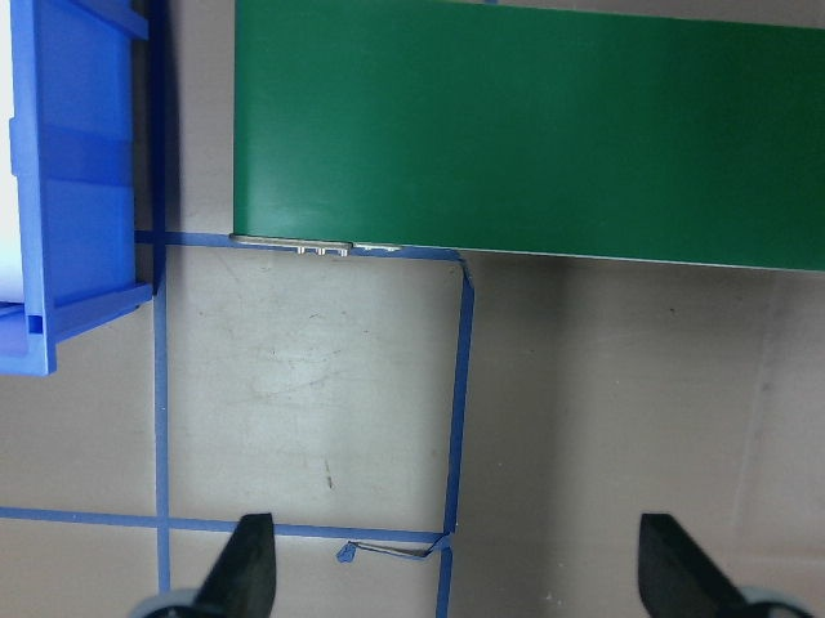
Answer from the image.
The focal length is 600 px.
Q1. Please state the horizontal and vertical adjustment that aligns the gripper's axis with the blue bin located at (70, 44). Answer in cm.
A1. Left 21.7cm; up 19.2cm.

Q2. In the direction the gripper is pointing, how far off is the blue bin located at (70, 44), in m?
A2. Around 0.211m.

